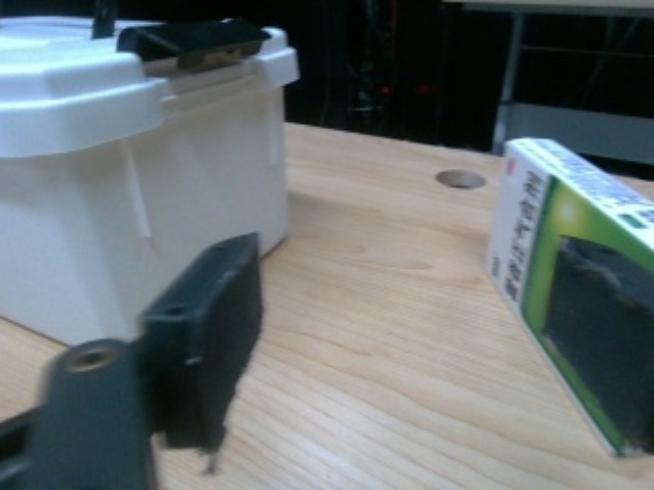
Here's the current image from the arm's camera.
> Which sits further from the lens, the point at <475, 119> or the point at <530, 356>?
The point at <475, 119>, by depth.
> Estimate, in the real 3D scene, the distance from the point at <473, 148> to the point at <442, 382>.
That's roughly 167.2 cm.
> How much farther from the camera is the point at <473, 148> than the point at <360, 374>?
The point at <473, 148> is farther by 151.2 cm.
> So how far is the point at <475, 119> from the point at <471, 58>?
Roughly 22.5 cm in a straight line.
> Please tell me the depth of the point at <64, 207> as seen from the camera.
18.5 cm.
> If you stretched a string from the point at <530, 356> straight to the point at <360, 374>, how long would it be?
Close to 9.1 cm.
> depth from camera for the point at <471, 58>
Around 158.8 cm.
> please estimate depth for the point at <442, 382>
The point at <442, 382> sits about 21.5 cm away.
